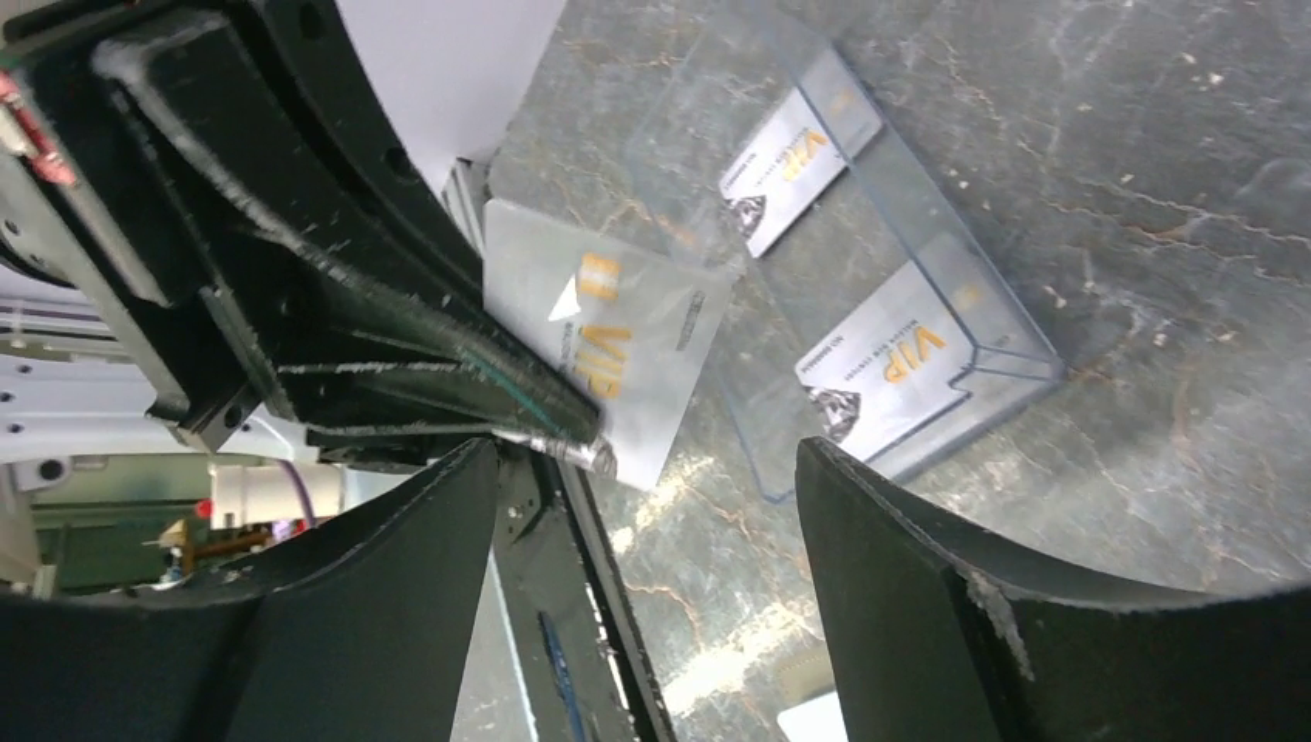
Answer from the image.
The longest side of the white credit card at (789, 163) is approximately 3.5 inches.
